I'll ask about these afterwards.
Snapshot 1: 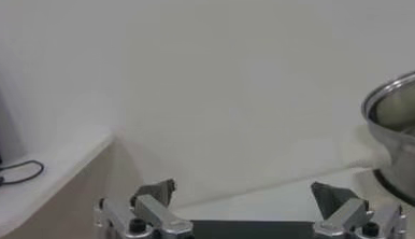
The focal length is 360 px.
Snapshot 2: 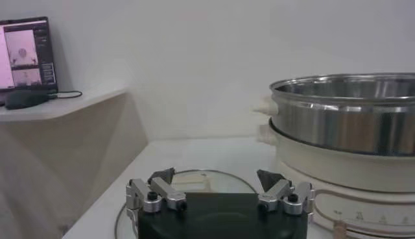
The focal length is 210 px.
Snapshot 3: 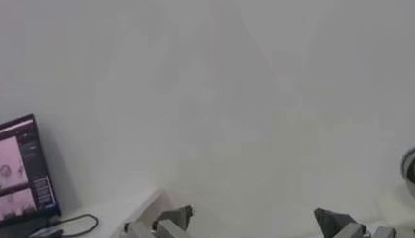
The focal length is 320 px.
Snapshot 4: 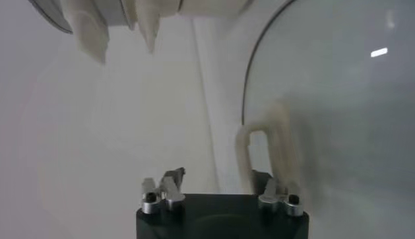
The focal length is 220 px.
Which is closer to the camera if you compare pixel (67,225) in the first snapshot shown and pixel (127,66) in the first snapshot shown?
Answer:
Pixel (127,66) in the first snapshot shown
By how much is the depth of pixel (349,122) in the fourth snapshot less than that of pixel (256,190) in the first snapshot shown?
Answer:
61.2 centimetres
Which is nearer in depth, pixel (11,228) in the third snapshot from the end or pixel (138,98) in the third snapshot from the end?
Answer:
Pixel (138,98) in the third snapshot from the end
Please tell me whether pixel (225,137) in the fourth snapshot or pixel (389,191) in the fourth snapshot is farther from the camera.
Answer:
Pixel (225,137) in the fourth snapshot
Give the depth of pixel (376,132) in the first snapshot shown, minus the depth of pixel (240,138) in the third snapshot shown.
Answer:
-36.3 centimetres
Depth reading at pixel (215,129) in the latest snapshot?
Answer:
About 54.7 centimetres
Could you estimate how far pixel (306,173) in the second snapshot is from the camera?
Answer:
About 34.1 centimetres
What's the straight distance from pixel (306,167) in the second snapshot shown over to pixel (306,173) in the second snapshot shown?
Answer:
About 1.2 centimetres
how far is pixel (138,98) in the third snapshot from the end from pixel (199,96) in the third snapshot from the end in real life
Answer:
About 23.2 centimetres
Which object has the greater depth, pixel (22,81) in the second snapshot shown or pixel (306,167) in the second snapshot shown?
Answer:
Pixel (22,81) in the second snapshot shown
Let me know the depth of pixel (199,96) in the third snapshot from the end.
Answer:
About 77.0 centimetres
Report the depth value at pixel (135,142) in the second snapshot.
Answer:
About 84.9 centimetres
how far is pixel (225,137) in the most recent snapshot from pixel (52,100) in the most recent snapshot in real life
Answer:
About 41.9 centimetres
